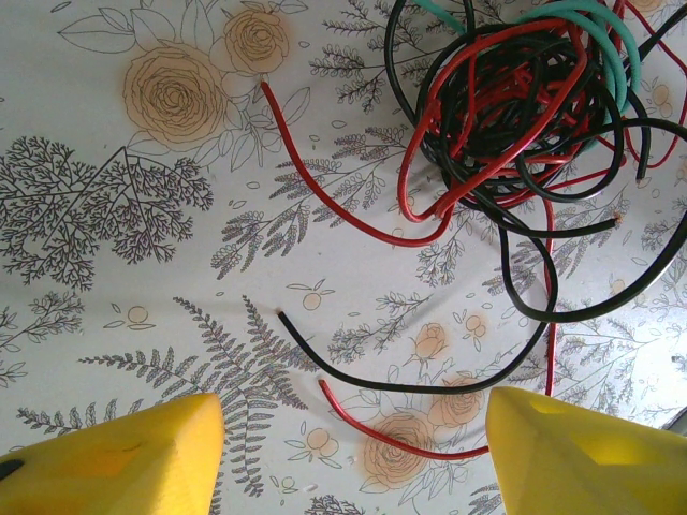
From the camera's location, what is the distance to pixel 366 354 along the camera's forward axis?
7.98 inches

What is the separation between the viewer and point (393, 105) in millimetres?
196

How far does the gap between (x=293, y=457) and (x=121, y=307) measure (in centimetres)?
10.3

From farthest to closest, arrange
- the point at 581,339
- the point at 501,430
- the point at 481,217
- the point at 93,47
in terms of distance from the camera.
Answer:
the point at 581,339, the point at 481,217, the point at 93,47, the point at 501,430

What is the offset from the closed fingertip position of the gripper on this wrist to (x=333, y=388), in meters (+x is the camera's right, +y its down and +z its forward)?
(-0.008, 0.028, 0.106)

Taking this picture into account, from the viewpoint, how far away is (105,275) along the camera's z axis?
167mm

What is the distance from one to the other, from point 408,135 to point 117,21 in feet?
0.423

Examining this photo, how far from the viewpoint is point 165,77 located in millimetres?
167

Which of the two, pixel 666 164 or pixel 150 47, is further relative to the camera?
pixel 666 164

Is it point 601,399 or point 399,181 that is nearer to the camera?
point 399,181

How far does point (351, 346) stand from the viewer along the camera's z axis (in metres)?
0.200

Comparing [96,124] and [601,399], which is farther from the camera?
[601,399]

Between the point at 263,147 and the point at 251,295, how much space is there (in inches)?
2.55

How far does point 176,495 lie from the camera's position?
72 mm

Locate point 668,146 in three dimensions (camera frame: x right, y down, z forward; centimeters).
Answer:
(19.3, -6.7, 24.8)

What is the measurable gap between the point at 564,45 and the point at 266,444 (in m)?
0.215

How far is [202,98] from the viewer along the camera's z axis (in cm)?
17.2

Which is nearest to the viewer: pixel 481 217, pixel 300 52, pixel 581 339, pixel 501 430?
pixel 501 430

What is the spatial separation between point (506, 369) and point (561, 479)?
0.574 ft

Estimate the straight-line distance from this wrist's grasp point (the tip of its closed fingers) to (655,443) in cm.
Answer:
5.5

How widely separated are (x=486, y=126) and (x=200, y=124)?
0.400 ft

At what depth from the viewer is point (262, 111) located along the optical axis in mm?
179

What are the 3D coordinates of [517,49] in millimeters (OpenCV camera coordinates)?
(69, -84, 167)

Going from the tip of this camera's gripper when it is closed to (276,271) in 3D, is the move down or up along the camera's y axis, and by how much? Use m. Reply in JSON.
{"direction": "up", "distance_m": 0.028}

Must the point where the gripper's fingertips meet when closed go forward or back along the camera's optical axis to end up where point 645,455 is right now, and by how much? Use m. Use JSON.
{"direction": "back", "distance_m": 0.029}

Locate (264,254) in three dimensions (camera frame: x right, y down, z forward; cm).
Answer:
(-3.6, -0.1, 18.5)

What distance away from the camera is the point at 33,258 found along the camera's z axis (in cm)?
15.9
